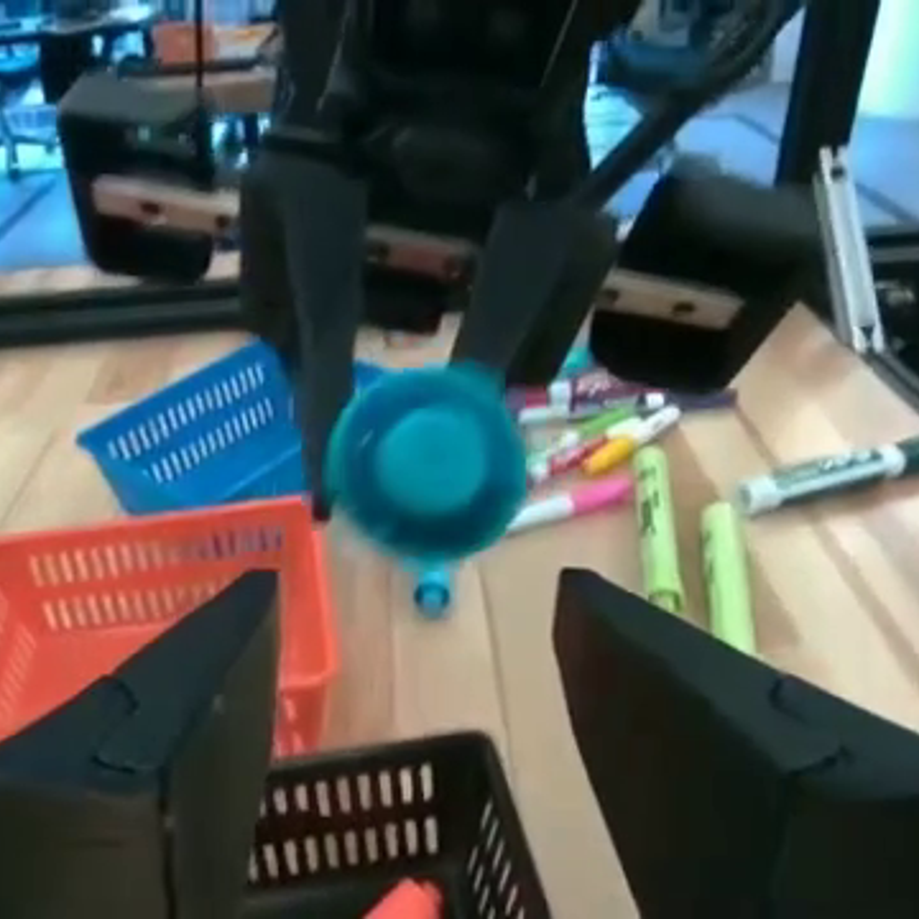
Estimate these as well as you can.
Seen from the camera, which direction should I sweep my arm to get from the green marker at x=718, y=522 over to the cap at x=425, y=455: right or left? left
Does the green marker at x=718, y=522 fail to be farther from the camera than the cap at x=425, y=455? no
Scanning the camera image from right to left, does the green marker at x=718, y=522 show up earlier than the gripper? yes
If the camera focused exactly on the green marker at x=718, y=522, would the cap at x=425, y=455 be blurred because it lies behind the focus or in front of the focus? in front of the focus
